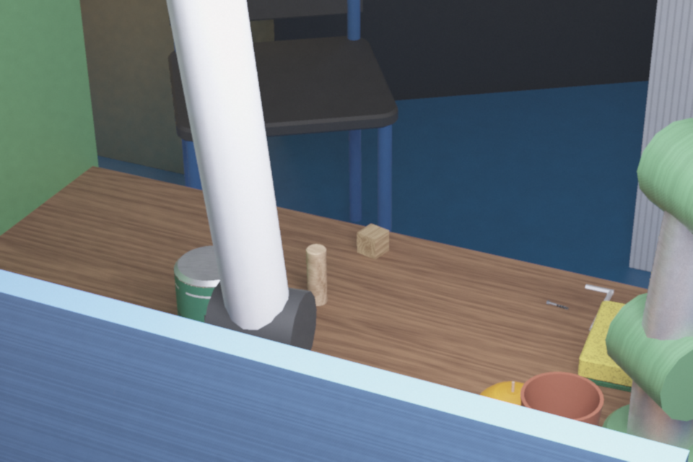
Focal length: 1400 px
Q: For the surface at (25, 211) and the surface at (382, 127), whose distance to the camera is larger?
a. the surface at (25, 211) b. the surface at (382, 127)
A: b
Q: For the block at (372, 241) and the surface at (654, 200), whose distance to the camera is larger?
a. the block at (372, 241) b. the surface at (654, 200)
A: a
Q: For the surface at (558, 366) and the surface at (80, 213), whose distance to the camera is larger?
a. the surface at (558, 366) b. the surface at (80, 213)
A: b
Q: What's the camera's distance to the cylinder at (317, 273)?
a. 4.8 feet b. 9.0 feet
A: a
Q: Taking depth into account, what's the distance between the surface at (558, 366) and the block at (372, 241)?
a. 0.9 feet b. 0.5 feet c. 1.7 feet
A: a
